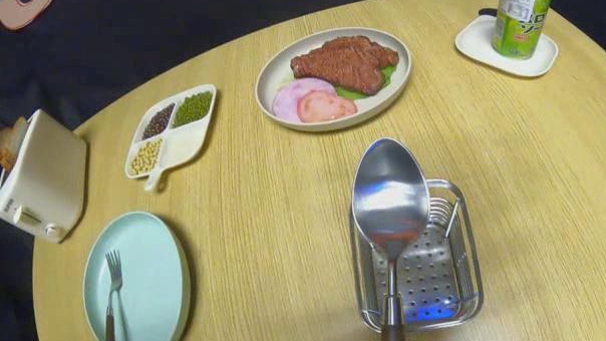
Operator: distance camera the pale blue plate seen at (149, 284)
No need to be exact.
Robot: 36 cm
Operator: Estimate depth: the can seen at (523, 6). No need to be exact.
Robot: 29 cm
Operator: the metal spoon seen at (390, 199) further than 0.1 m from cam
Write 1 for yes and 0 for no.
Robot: 1
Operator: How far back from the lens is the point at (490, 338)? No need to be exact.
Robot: 21 cm
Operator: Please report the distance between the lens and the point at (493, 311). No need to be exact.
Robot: 22 cm
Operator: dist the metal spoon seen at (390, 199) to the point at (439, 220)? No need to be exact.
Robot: 13 cm
